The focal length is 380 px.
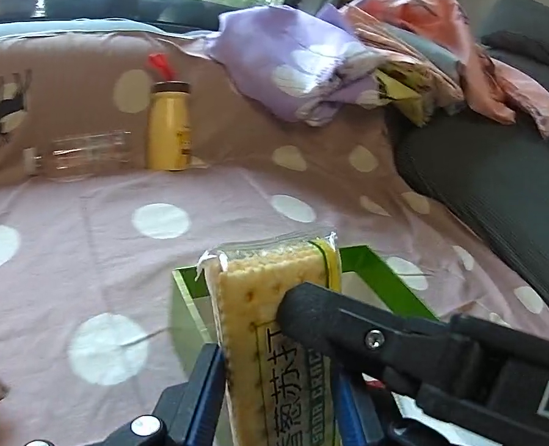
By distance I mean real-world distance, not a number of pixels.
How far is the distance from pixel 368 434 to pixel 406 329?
0.026 m

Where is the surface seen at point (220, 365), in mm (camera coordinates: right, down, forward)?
(-16, 42, 104)

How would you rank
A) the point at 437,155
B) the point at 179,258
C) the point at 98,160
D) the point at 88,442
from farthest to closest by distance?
1. the point at 437,155
2. the point at 98,160
3. the point at 179,258
4. the point at 88,442

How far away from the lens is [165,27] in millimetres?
1140

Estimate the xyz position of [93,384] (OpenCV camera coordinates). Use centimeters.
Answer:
(-13.7, 11.7, 23.8)

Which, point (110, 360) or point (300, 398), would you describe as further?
point (110, 360)

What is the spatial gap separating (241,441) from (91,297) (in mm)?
254

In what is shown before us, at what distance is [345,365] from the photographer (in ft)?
0.312

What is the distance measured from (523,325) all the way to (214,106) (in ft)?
2.043

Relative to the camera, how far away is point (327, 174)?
0.719m

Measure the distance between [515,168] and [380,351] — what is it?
31.31 inches

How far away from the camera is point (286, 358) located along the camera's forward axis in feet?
0.376

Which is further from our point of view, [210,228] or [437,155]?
[437,155]

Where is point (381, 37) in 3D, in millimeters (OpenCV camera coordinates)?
(219, -393, 694)

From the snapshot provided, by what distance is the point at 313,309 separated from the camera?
0.345 ft

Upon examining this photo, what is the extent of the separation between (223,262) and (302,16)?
30.81 inches

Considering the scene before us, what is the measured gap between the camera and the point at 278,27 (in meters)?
0.661

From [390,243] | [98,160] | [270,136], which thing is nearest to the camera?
[98,160]

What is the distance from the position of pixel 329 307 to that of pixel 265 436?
0.051 meters

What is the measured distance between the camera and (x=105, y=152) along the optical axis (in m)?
0.499

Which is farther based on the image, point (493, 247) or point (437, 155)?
point (437, 155)

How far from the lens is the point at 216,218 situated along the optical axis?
46.4cm

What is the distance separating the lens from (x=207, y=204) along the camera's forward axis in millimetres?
489
